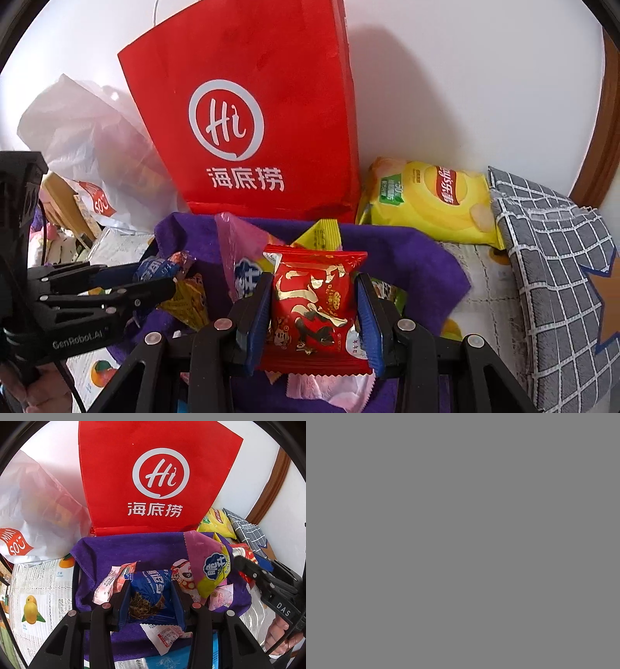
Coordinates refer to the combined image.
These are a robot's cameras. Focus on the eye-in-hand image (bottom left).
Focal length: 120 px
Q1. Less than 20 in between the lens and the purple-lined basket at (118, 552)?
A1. yes

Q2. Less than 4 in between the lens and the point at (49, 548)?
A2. no

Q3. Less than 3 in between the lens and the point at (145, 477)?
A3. no

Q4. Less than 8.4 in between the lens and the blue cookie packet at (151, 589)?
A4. yes

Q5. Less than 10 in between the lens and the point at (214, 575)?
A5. yes

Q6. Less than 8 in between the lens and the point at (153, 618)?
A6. yes

